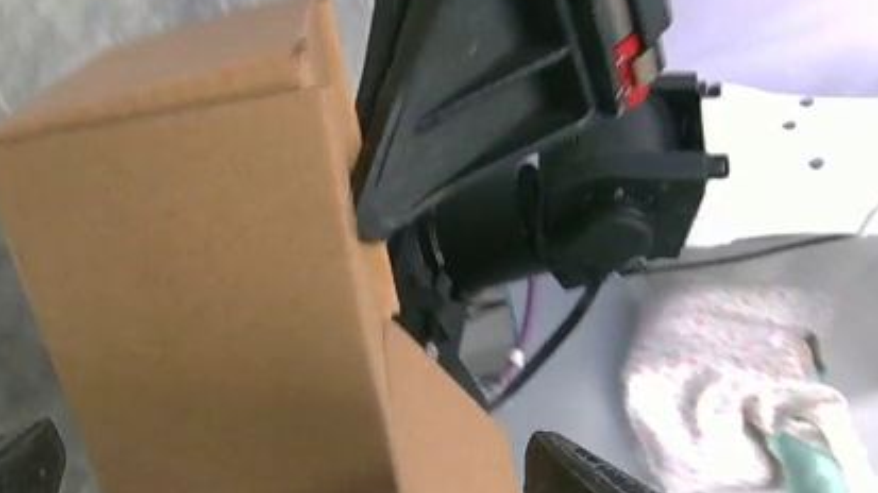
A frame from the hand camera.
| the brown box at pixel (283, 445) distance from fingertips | 8 millimetres |
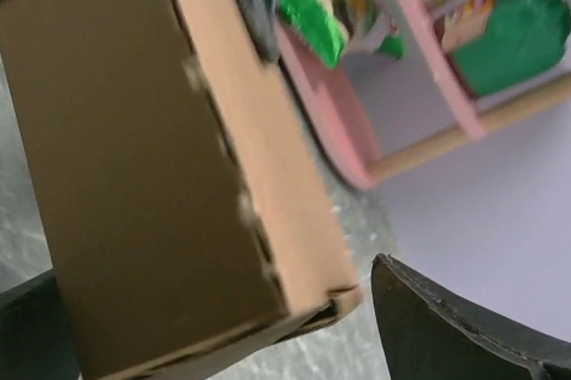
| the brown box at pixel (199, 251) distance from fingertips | 58 millimetres |
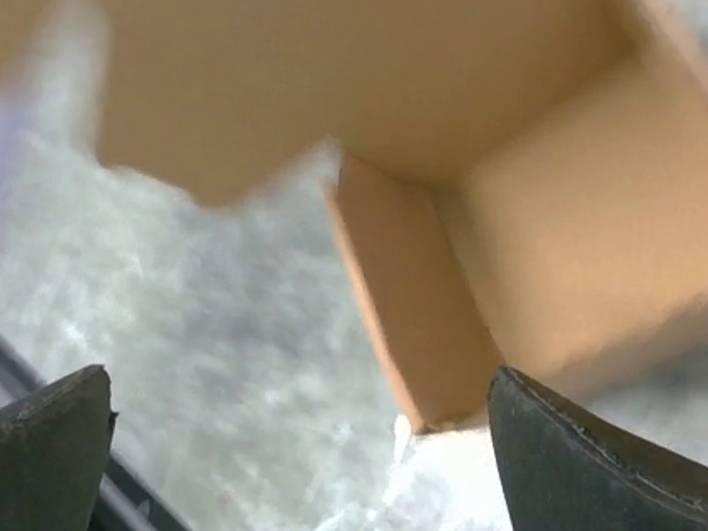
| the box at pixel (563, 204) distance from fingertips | 150 millimetres |
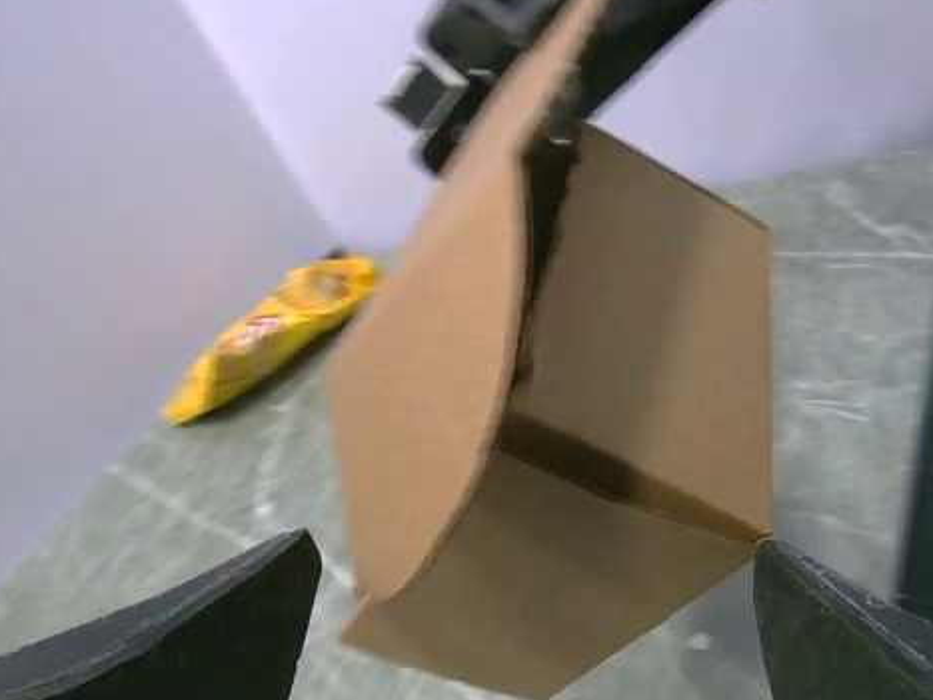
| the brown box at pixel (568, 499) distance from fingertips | 19 millimetres |
